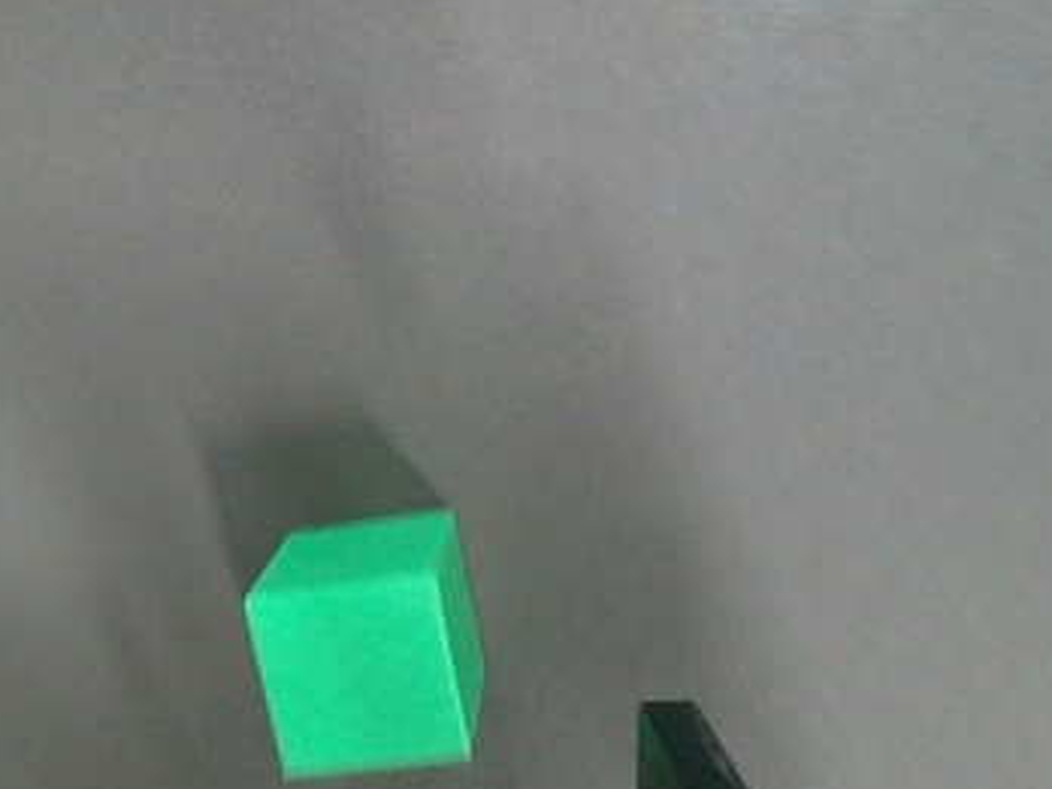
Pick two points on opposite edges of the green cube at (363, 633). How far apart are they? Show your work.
Actual size ≈ 4.6 cm
Edges: (348, 525), (383, 768)
Apparent size = √((383 - 348)² + (768 - 525)²) = 246 px
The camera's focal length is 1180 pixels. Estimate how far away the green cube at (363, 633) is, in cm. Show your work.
Distance from the camera = focal length × actual size / apparent size = 1180 × 4.6 / 246 = 22.1 cm
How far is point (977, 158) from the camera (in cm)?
20.7
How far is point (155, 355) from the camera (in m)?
0.237
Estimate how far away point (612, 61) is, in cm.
21.4
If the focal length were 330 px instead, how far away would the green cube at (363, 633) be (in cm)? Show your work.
Distance from the camera = focal length × actual size / apparent size = 330 × 4.6 / 246 = 6.2 cm
